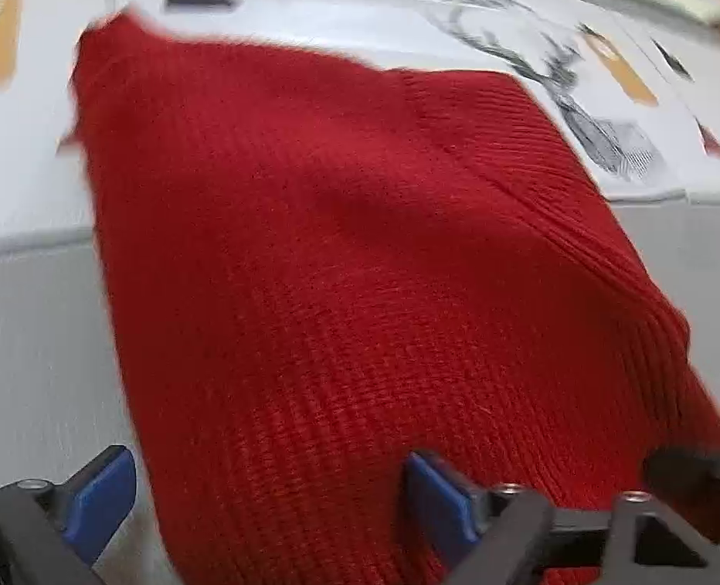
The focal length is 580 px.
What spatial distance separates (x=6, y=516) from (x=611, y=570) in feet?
0.304

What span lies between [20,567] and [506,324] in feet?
0.562

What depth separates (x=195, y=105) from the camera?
21.5 cm

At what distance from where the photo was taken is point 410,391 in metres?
0.172

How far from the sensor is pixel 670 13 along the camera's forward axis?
789 mm

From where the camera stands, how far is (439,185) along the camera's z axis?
22.4cm

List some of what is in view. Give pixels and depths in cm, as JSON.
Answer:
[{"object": "small sweater", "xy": [344, 266], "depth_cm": 18.9}]

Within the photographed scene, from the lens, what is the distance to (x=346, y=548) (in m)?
0.137

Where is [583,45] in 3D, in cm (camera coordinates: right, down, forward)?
(25.0, -26.5, 55.3)

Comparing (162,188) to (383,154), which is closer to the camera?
(162,188)

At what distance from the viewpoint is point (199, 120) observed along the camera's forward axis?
21.0 centimetres

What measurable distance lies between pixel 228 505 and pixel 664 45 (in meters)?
0.816

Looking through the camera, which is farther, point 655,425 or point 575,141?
point 575,141

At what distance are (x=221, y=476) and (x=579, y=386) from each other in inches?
5.23

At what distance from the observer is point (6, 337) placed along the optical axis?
21.9 centimetres

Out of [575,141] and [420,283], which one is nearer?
[420,283]

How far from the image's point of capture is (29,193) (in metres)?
0.258

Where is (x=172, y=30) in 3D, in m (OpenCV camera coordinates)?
(-0.125, -0.186, 0.360)
